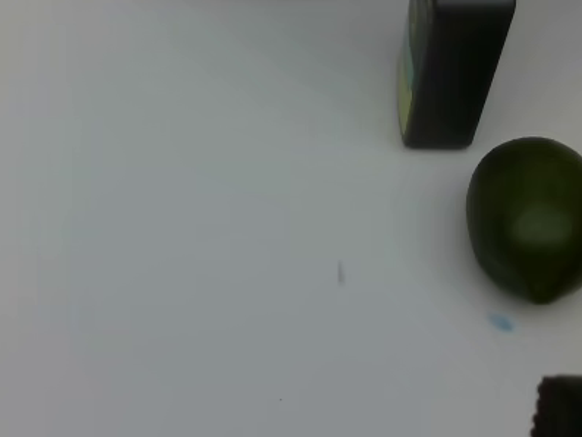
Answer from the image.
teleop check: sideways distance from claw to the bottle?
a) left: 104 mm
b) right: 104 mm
b
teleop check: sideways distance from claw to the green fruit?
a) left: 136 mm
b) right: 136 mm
b
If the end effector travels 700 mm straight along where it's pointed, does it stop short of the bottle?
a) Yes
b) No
b
